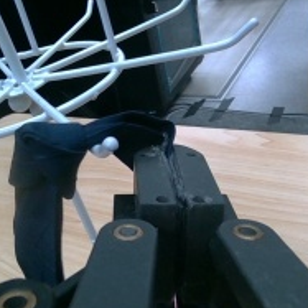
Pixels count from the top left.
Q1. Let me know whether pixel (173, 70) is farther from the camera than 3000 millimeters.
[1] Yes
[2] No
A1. 2

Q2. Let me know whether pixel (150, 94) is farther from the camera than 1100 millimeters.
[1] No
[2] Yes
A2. 2

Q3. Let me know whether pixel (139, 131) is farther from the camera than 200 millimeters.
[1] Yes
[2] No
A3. 2

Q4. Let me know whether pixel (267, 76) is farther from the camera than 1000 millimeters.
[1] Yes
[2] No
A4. 1

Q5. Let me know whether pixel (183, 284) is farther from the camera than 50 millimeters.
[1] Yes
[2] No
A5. 1

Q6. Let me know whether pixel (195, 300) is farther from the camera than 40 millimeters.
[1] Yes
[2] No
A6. 1

